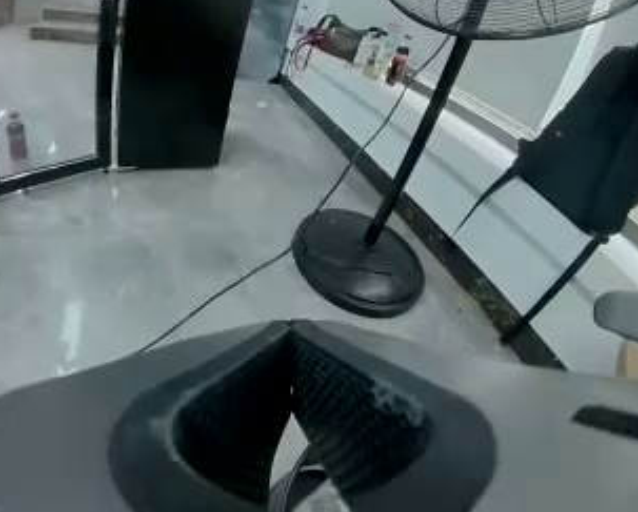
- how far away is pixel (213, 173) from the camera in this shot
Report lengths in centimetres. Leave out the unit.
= 104.2
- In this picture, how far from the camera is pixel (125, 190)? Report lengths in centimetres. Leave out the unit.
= 82.7
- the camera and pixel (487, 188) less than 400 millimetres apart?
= no
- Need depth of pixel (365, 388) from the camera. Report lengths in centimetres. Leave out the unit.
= 8.2
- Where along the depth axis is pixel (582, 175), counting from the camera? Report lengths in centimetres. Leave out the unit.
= 65.9
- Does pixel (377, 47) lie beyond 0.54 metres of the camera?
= yes
